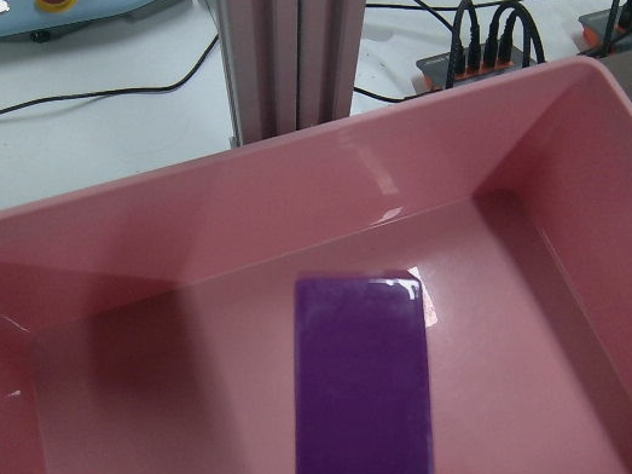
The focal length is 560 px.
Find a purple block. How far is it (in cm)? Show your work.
Position in the image: (364, 438)
Edge pixels: (297, 420), (429, 418)
Span in the image = sqrt((429 - 297)^2 + (420 - 418)^2) = 132 px
Actual span ≈ 3.0 cm
Distance from the camera = focal length * actual span / span in the image = 560 * 3.0 / 132 = 12.7 cm
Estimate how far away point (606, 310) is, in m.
0.307
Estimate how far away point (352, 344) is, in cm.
12.8
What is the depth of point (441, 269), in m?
0.331
